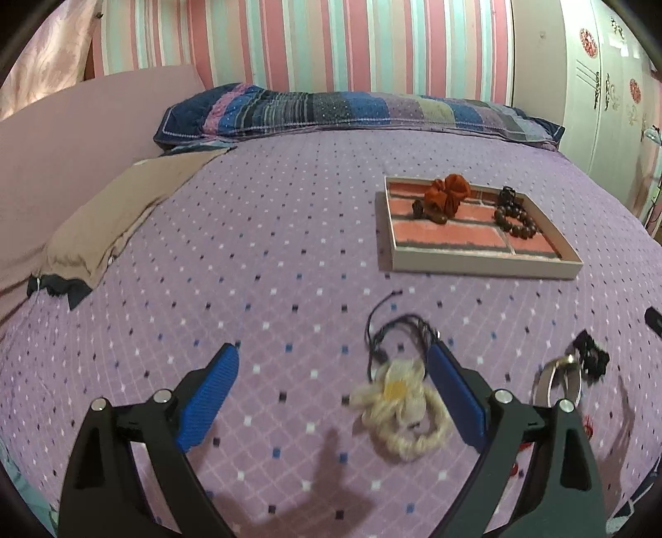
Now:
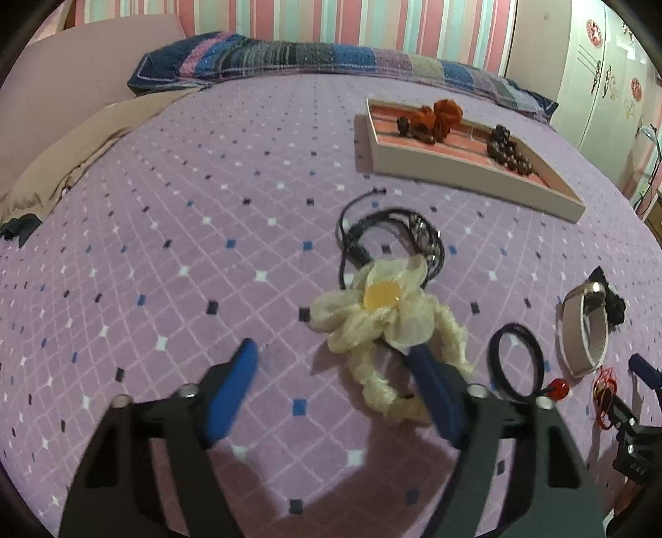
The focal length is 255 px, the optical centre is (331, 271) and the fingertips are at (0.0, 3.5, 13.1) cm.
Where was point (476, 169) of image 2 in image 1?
[477, 259]
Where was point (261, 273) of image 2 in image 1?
[314, 371]
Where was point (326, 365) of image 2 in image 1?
[360, 430]
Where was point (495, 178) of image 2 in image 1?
[495, 262]
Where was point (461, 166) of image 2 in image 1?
[465, 259]
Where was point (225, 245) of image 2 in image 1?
[285, 349]
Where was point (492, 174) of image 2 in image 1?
[493, 259]
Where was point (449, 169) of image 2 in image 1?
[455, 262]
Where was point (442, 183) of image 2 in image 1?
[450, 272]
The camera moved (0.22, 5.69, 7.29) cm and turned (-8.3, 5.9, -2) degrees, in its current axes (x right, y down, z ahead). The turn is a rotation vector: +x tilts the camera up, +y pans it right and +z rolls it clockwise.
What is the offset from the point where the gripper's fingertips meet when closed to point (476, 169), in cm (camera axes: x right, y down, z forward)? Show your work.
Same point in image 1: (477, 259)
Lens distortion: too large to triangulate
Estimated depth ≈ 22.3 cm
Right of the camera ≈ 15.3 cm
Down from the camera ≈ -10.7 cm
From the fingertips = (right, down, depth) - fingertips = (15.3, -10.7, 22.3) - (0.0, 3.5, 13.1) = (15.3, -14.2, 9.2) cm
Is that point where the fingertips would close? no
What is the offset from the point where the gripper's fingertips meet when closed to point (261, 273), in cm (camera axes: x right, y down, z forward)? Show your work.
Same point in image 1: (314, 371)
Lens distortion: too large to triangulate
Estimated depth ≈ 15.4 cm
Right of the camera = (x - centre x) * depth / focal length = (261 - 331) * 15.4 / 255 = -4.2 cm
Down from the camera = (y - centre y) * depth / focal length = (273 - 271) * 15.4 / 255 = 0.1 cm
From the fingertips = (right, down, depth) - fingertips = (-4.2, 0.1, 15.4) - (0.0, 3.5, 13.1) = (-4.2, -3.4, 2.3) cm
Is that point where the fingertips would close? no
